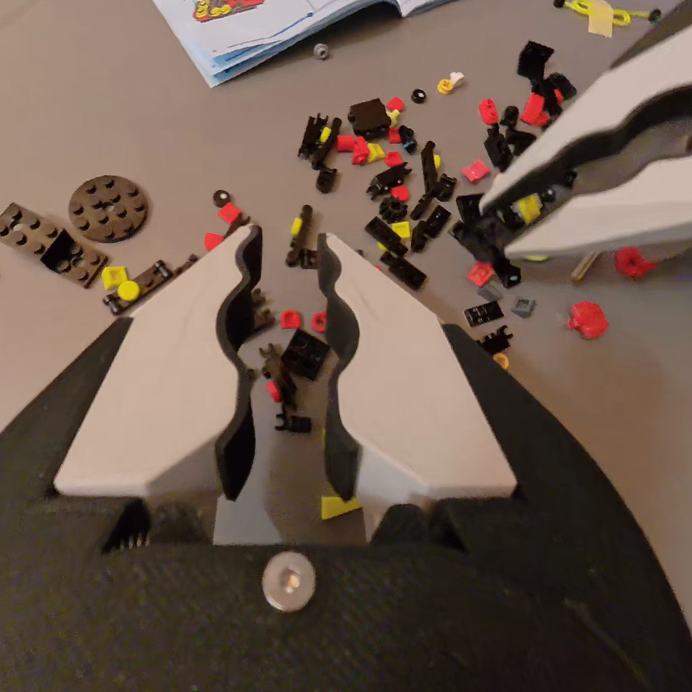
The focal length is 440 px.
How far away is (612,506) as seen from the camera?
71 mm

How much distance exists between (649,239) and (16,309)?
0.23 meters

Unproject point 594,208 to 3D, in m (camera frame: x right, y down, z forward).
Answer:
(0.080, -0.047, 0.150)

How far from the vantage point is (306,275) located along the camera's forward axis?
19.5 cm

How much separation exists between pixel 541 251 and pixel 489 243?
5.7 centimetres

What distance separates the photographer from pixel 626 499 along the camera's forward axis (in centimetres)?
20.9

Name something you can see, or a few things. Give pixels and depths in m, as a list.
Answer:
- black round plate [110, 208]: 0.176 m

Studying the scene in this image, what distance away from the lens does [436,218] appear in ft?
0.70

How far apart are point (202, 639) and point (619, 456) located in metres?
0.21

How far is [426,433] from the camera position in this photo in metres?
0.08

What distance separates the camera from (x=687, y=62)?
0.492 feet

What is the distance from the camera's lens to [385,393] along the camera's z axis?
8.2 cm

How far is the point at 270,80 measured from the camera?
0.21 metres

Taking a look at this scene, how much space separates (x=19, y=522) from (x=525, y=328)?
20.3 cm

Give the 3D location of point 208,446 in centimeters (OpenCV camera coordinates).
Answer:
(-2.2, 1.5, 7.0)
